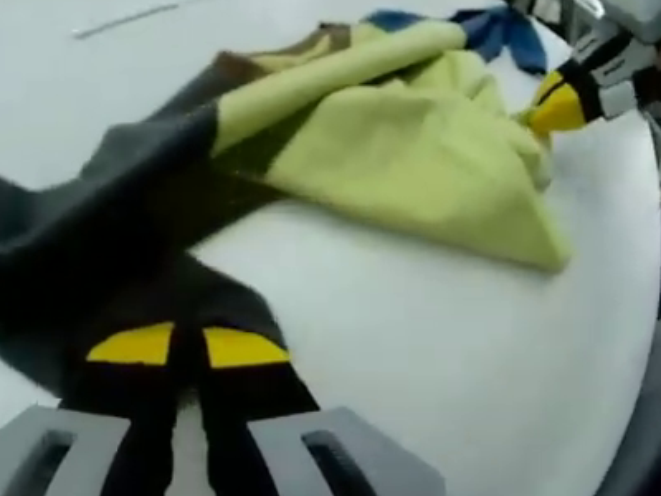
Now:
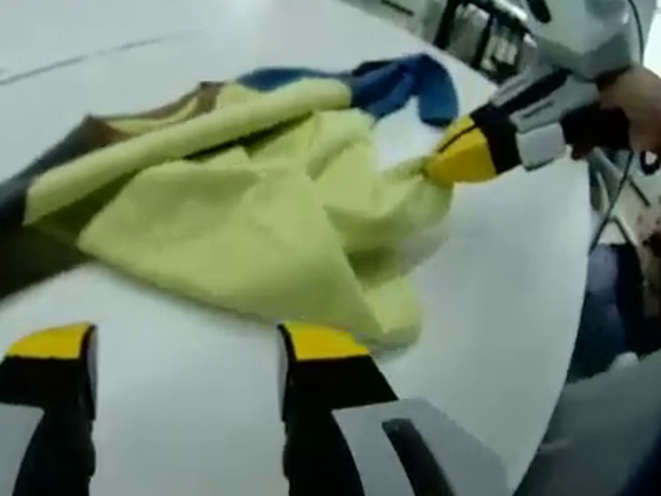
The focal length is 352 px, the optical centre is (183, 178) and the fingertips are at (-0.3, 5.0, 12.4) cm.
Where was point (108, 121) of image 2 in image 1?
[247, 57]
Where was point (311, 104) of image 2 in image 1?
[440, 44]
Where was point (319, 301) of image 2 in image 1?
[513, 227]
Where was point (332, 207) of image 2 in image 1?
[504, 136]
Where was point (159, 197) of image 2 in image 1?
[351, 122]
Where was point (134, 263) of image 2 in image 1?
[335, 194]
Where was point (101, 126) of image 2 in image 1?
[240, 62]
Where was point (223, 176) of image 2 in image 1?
[406, 101]
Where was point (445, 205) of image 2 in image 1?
[548, 151]
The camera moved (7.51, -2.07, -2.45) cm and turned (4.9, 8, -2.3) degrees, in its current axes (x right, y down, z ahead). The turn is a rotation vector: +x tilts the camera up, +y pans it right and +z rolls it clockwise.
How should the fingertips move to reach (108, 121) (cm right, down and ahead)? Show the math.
Same point in image 1: (247, 57)
Lens distortion: small
Corrected for the turn = (247, 57) rotated by (-4.9, -8, 2.3) degrees = (200, 93)
Disparity in x = 200 - 108 = 92 px
Pixels from centre = 200 - 183 = 17 px
Depth = (focal length * move right - pixels from centre * move ahead) / disparity = (352 * 7.51 - 17 * (-2.45)) / 92 = (2643.52 - (-41.65)) / 92 = 2685.17 / 92 = 29.2 cm
Right of the camera: about -6.4 cm
Down from the camera: about -4.8 cm
Offset = (right, down, depth) - fingertips = (-6.4, -4.8, 29.2) - (-0.3, 5.0, 12.4) = (-6.1, -9.8, 16.8) cm
Between the fingers? no
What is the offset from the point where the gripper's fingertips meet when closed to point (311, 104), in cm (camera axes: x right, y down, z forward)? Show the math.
Same point in image 1: (440, 44)
Lens distortion: too large to triangulate
Depth by eye: about 27.4 cm
Right of the camera: about 10.6 cm
Down from the camera: about -6.1 cm
Offset = (right, down, depth) - fingertips = (10.6, -6.1, 27.4) - (-0.3, 5.0, 12.4) = (10.9, -11.1, 15.0) cm
Between the fingers? no
